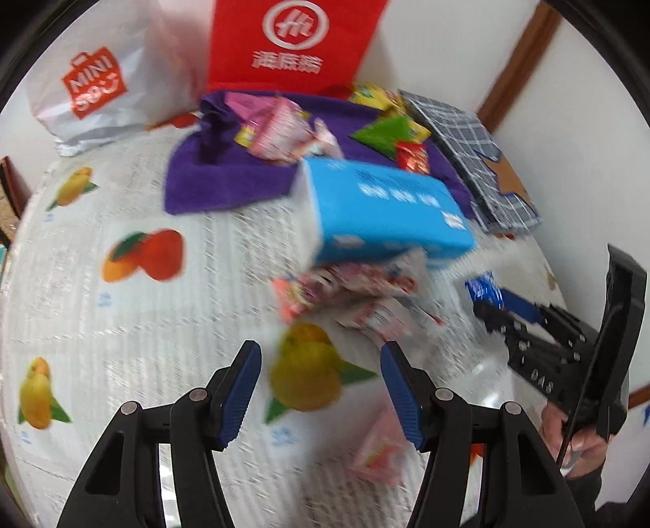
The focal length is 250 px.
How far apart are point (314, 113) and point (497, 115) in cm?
56.8

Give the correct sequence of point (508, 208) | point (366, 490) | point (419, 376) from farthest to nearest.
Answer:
1. point (508, 208)
2. point (366, 490)
3. point (419, 376)

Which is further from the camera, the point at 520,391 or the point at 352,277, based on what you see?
the point at 520,391

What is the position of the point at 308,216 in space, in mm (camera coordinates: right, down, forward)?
(-9, -48, 178)

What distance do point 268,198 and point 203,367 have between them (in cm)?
15.7

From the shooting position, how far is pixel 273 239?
0.687ft

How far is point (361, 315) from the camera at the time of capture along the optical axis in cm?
18.3

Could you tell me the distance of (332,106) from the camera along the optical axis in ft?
1.060

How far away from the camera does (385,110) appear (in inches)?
12.04

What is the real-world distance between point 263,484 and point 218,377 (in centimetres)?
10.3

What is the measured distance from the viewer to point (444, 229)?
0.622ft

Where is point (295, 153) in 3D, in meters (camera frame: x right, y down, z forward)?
(-0.022, -0.116, 0.202)

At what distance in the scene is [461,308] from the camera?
0.756 ft

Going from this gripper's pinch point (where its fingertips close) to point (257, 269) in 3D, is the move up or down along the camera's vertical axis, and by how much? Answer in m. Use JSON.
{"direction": "up", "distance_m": 0.045}

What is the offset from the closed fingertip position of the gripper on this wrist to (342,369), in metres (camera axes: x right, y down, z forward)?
(0.016, 0.028, 0.042)

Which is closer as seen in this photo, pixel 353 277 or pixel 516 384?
pixel 353 277

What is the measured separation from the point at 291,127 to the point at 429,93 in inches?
19.92

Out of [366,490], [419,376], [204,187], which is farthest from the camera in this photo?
[204,187]

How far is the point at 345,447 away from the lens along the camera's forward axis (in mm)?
145

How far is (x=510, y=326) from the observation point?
0.149 m

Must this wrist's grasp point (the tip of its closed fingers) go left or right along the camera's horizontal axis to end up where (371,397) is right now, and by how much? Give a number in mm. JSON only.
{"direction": "right", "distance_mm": 37}

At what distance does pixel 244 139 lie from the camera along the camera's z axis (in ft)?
0.701

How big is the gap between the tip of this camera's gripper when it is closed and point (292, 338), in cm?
4.9

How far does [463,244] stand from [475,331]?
0.312 feet

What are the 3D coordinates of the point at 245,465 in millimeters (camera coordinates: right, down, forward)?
(-48, 118, 123)

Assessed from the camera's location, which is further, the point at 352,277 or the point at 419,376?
the point at 352,277

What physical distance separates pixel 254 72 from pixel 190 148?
189 mm
